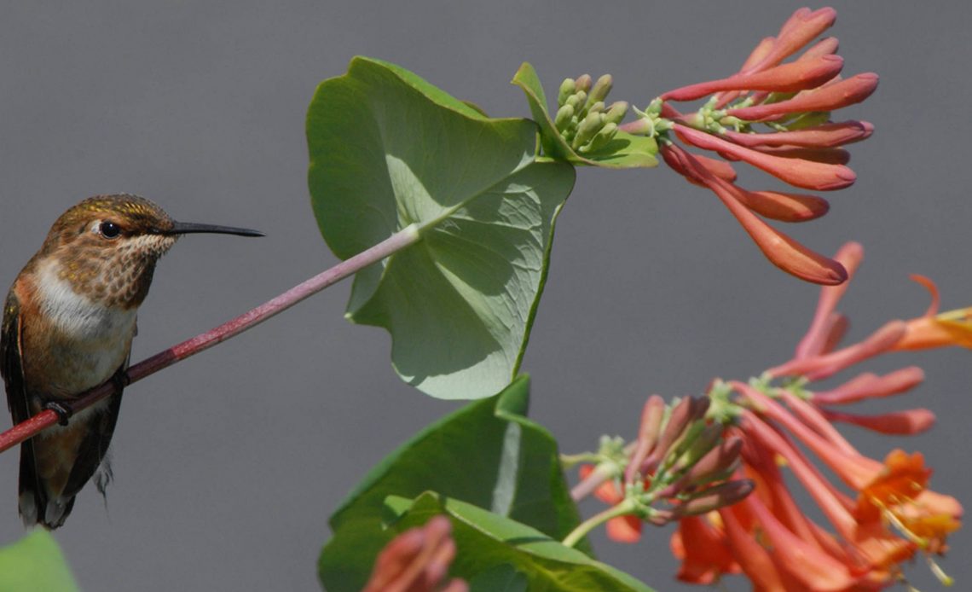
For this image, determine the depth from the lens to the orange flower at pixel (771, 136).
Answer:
The orange flower at pixel (771, 136) sits about 32.7 centimeters away.
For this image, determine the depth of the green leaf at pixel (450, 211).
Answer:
The green leaf at pixel (450, 211) sits about 32.7 centimeters away.
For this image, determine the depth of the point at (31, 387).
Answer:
The point at (31, 387) sits about 39.8 centimeters away.
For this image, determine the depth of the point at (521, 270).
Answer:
The point at (521, 270) sits about 32.9 centimeters away.
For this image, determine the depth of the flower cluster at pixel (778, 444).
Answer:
The flower cluster at pixel (778, 444) sits about 37.5 centimeters away.
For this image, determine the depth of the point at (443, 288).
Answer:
The point at (443, 288) sits about 34.4 centimeters away.
